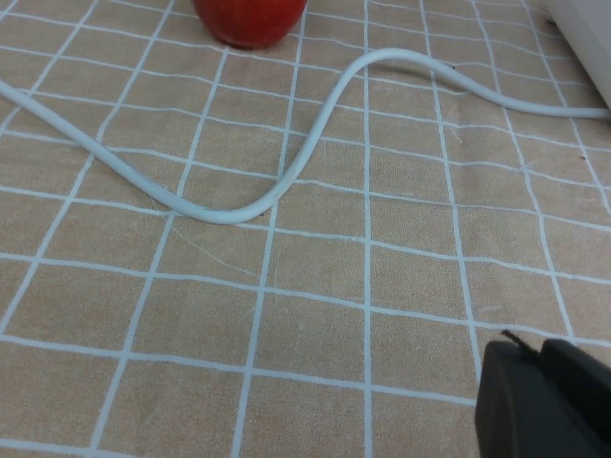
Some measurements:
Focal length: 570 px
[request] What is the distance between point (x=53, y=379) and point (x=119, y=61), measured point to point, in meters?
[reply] The distance is about 0.207 m.
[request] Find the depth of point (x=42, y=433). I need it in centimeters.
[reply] Close to 18.5 cm.
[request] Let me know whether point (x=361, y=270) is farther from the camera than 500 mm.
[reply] nope
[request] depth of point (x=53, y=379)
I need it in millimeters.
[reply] Roughly 198 mm.
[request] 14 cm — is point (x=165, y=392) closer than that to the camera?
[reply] nope
